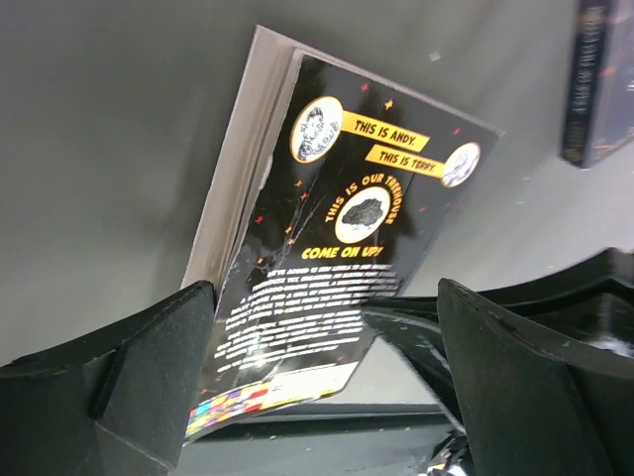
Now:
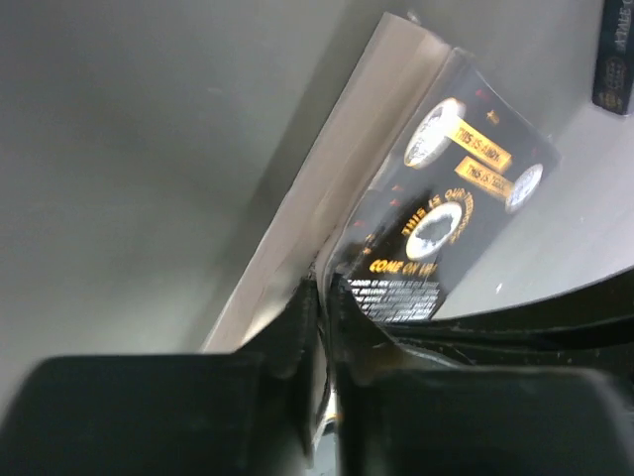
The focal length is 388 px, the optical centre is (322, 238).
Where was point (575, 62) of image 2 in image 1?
[547, 120]
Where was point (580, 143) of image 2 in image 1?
[550, 190]
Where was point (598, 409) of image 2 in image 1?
on the gripper
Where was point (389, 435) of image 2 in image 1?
on the gripper
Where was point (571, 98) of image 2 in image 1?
[543, 149]
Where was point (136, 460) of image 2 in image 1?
on the gripper
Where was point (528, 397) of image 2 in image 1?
on the gripper
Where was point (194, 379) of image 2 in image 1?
on the gripper
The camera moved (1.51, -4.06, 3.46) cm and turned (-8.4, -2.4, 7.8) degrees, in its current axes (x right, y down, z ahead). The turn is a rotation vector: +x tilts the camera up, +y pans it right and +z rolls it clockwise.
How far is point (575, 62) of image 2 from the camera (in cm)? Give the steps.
Match in image 1: (547, 120)
Lens distortion: small
With the camera's turn undone = (547, 120) rotated by (8.4, 2.4, -7.8) degrees = (561, 16)
Parallax in y = 16 - 62 = -46 px
Pixels from centre = 16 - 238 = -222 px
Depth = (focal length * move down - pixels from centre * move ahead) / parallax = (388 * (-4.06) - (-222) * 3.46) / (-46) = (-1575.28 - (-768.12)) / (-46) = -807.16 / (-46) = 17.5 cm
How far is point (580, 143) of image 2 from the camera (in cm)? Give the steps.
Match in image 1: (550, 190)
Lens distortion: small
With the camera's turn undone = (550, 190) rotated by (8.4, 2.4, -7.8) degrees = (568, 95)
Parallax in y = 95 - 143 = -48 px
Pixels from centre = 95 - 238 = -143 px
Depth = (focal length * move down - pixels from centre * move ahead) / parallax = (388 * (-4.06) - (-143) * 3.46) / (-48) = (-1575.28 - (-494.78)) / (-48) = -1080.5 / (-48) = 22.5 cm
